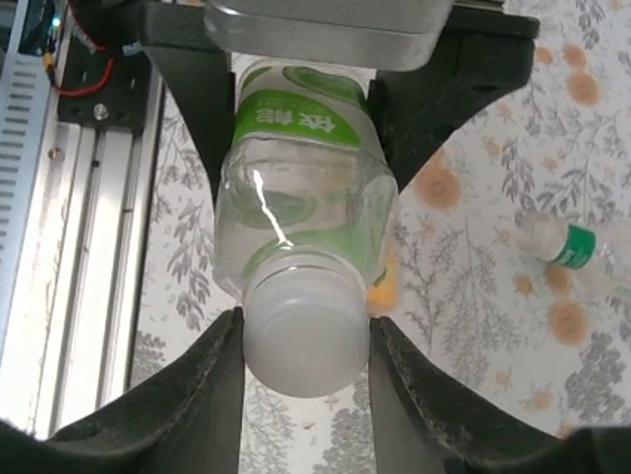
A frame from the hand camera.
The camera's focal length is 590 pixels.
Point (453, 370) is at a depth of 49.6 cm.
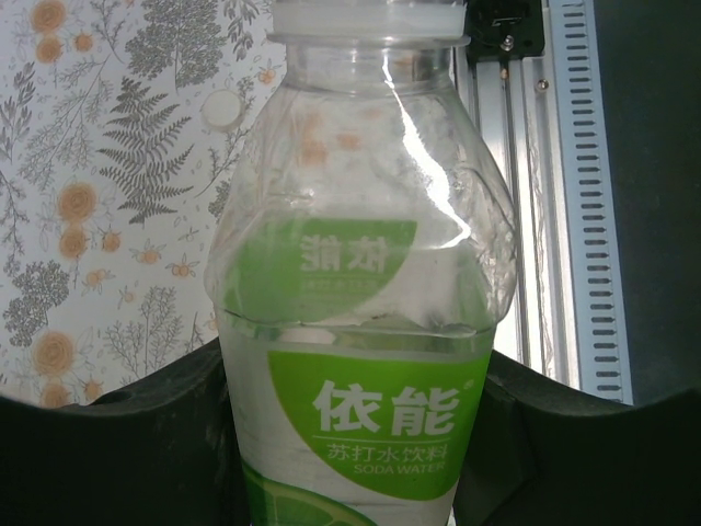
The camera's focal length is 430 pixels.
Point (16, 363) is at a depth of 40.1 cm.
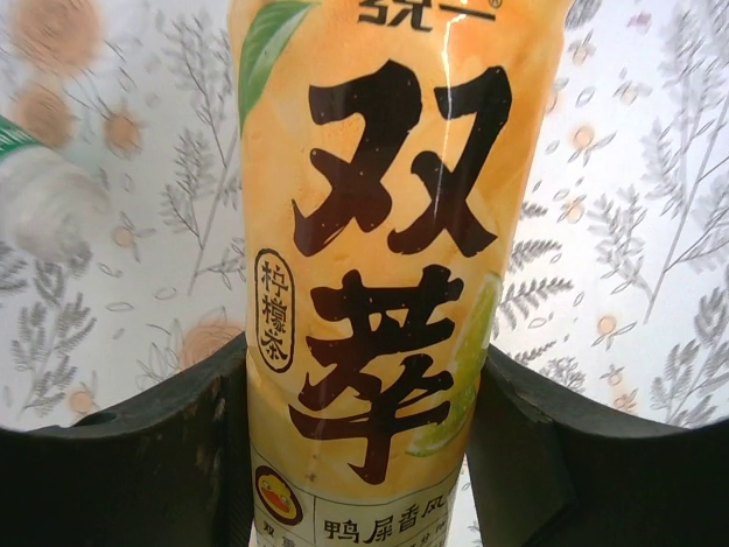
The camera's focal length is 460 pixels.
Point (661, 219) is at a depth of 21.3 cm.
